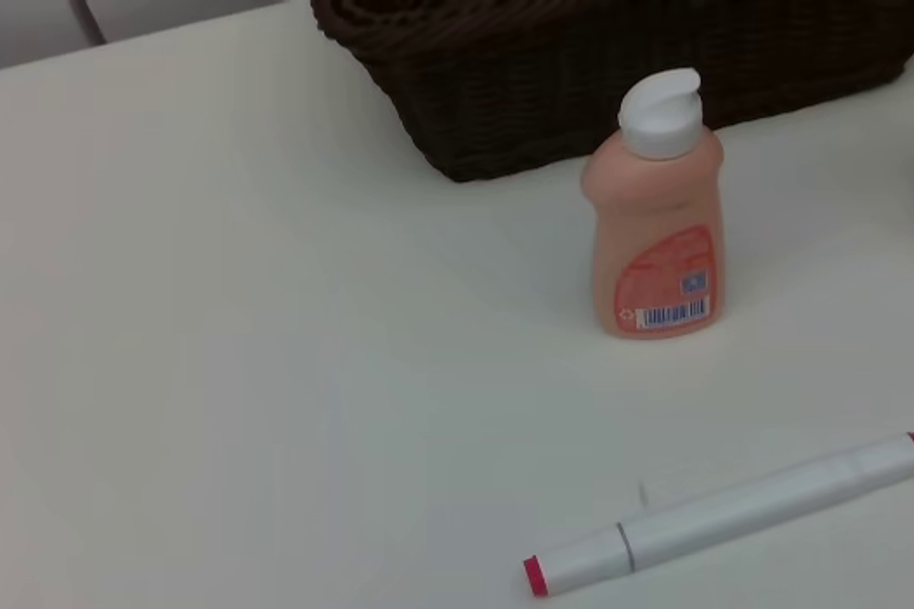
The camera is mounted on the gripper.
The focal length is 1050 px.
How far is the marker from where the picture was taken? In inches, please. Tell me briefly. Maybe 15.1 in.
Width across the peach-pink bottle, please. In inches, please. Tell me briefly. Approximately 2.0 in.
Who is nearer to the camera, the peach-pink bottle or the dark olive-brown basket? Tell me briefly. Looks like the peach-pink bottle.
